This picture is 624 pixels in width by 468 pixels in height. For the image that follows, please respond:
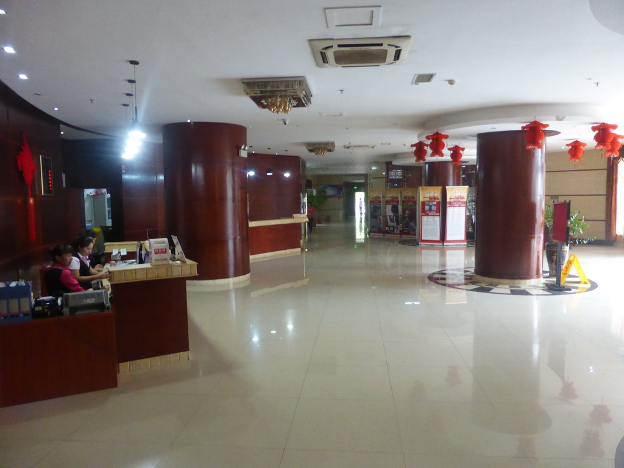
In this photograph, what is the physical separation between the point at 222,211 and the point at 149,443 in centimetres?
616

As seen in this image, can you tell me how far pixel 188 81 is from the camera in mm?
5738

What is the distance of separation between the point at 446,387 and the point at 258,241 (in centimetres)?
949

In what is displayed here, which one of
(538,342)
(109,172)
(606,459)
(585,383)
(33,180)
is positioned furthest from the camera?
(109,172)

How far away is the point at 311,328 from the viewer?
19.6ft

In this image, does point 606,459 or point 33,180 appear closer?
point 606,459

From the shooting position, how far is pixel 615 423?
3406mm

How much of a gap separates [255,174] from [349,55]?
10.3 meters

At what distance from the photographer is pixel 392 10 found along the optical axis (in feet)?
12.0

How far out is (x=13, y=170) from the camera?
6.47m

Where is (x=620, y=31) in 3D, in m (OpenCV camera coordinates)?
(1.67, -1.10, 2.33)

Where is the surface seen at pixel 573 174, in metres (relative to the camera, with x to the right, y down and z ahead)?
(9.41, -2.14, 15.49)

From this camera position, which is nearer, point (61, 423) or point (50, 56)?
point (61, 423)

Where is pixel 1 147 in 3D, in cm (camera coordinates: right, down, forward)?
(-438, -122, 607)

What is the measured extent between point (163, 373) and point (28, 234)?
4.06 meters

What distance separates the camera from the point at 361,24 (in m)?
3.95

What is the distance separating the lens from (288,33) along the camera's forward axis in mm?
4160

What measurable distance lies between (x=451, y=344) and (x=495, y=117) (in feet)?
14.6

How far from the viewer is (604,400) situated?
12.5ft

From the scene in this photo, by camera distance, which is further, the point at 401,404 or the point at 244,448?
the point at 401,404

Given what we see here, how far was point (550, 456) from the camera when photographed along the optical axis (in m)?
2.97

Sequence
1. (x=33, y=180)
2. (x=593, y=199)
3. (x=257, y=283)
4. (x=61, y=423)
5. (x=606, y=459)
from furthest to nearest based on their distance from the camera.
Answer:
(x=593, y=199) > (x=257, y=283) > (x=33, y=180) > (x=61, y=423) > (x=606, y=459)

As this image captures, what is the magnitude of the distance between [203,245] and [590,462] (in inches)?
292
